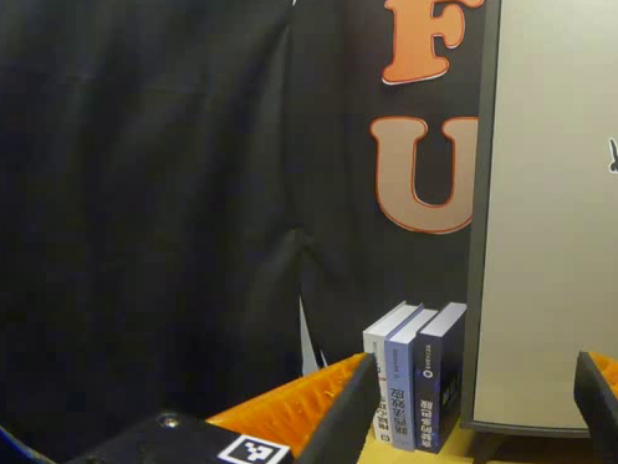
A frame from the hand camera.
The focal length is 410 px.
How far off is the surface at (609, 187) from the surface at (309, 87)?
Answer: 93.3 cm
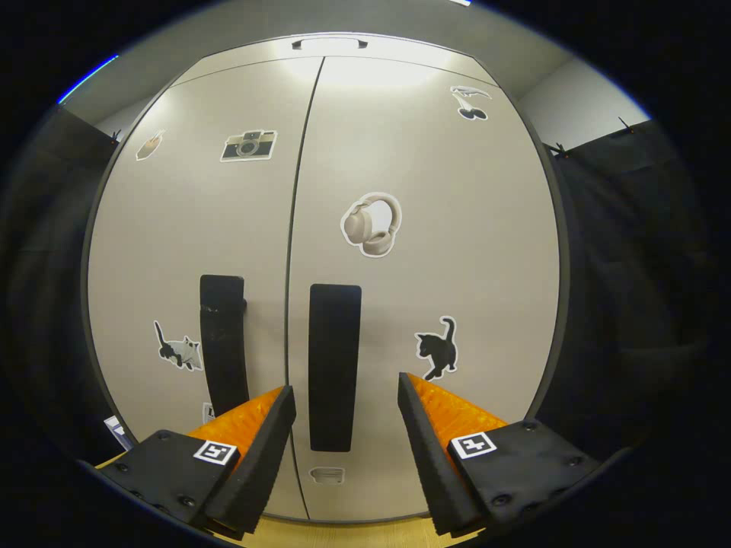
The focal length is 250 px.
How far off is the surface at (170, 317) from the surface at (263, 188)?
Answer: 15.2 cm
